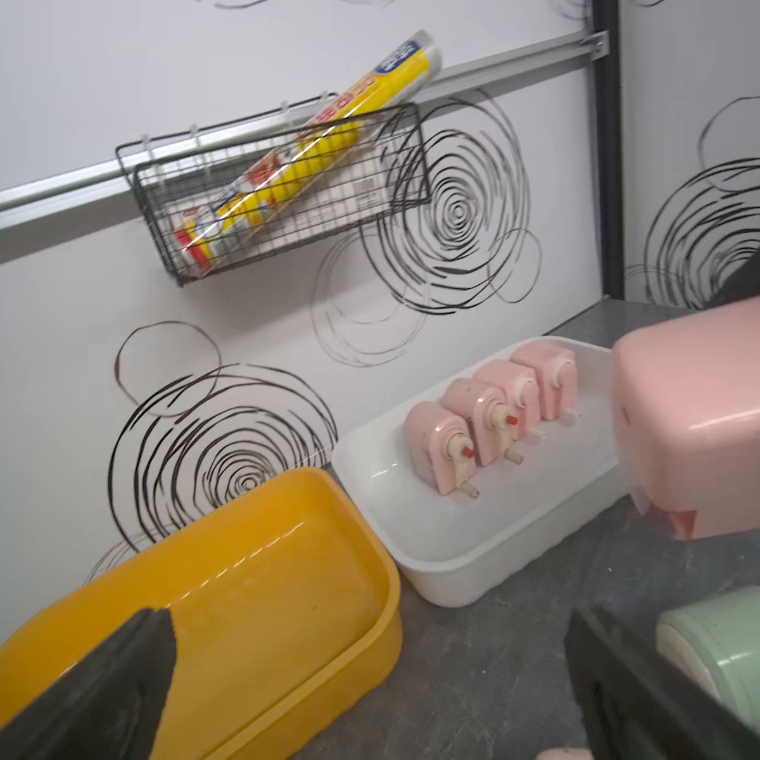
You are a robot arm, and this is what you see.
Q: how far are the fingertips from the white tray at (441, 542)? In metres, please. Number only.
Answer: 0.366
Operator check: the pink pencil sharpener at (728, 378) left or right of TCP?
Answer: right
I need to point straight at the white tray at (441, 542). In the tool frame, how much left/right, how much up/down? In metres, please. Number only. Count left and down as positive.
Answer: (-0.076, 0.247)
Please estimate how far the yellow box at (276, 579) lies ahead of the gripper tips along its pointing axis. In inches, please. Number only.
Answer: 10.2
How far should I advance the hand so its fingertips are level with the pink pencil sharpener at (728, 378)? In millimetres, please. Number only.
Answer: 63
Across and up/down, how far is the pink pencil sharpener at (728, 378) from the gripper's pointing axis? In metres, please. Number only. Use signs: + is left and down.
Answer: (-0.119, -0.026)
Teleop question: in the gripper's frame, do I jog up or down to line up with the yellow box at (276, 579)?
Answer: down
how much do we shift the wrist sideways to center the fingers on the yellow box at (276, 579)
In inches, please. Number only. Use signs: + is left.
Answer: 3.9
